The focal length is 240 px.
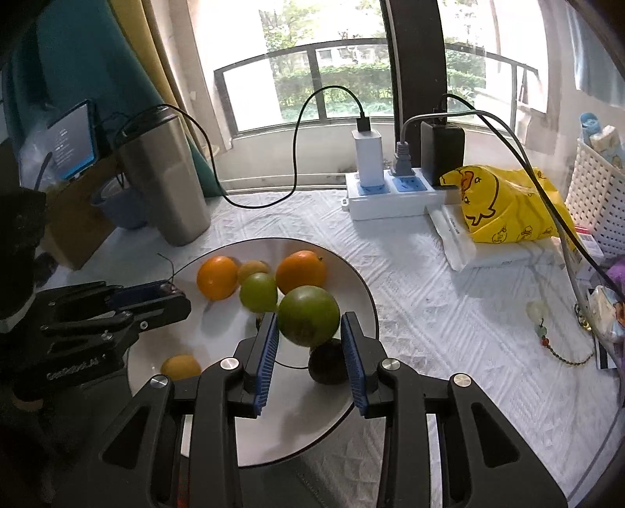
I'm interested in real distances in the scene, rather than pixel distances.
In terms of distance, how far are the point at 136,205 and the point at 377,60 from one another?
172.3cm

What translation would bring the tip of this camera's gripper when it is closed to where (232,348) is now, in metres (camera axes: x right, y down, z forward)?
(-0.055, 0.030, 0.026)

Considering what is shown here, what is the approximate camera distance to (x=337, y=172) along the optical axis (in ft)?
5.772

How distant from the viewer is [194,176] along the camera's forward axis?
25.4 centimetres

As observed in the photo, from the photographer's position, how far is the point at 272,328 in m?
0.105

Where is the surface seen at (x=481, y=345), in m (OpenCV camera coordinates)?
(0.117, 0.061, 0.124)

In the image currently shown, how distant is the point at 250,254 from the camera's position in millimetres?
205

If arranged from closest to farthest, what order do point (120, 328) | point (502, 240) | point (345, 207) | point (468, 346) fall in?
point (120, 328), point (468, 346), point (502, 240), point (345, 207)

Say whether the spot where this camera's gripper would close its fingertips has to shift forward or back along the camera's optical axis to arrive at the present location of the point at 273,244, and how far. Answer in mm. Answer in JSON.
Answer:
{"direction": "forward", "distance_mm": 74}

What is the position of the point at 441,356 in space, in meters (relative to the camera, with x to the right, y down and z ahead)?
(0.086, 0.065, 0.128)

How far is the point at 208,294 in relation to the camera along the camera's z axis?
18.2 centimetres

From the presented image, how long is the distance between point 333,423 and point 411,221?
20.7 cm

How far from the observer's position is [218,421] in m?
0.050

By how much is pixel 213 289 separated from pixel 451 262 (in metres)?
0.191

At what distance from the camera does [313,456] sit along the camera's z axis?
0.324ft

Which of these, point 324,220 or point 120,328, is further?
point 324,220

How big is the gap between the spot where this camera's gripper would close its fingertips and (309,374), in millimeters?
36

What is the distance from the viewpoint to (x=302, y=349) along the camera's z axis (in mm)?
147

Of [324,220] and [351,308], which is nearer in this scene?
[351,308]

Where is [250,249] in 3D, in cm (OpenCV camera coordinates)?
(-5.2, -0.5, 20.6)

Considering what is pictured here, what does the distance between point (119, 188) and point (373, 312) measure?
40.8cm

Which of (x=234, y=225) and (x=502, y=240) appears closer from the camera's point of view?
(x=502, y=240)

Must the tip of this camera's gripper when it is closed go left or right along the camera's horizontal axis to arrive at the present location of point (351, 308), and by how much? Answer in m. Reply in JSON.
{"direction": "right", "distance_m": 0.026}

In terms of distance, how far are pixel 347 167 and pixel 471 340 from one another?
1.755 metres

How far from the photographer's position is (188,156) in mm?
234

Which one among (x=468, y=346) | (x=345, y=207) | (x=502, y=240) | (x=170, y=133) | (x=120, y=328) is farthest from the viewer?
(x=345, y=207)

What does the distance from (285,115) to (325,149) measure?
43.8 cm
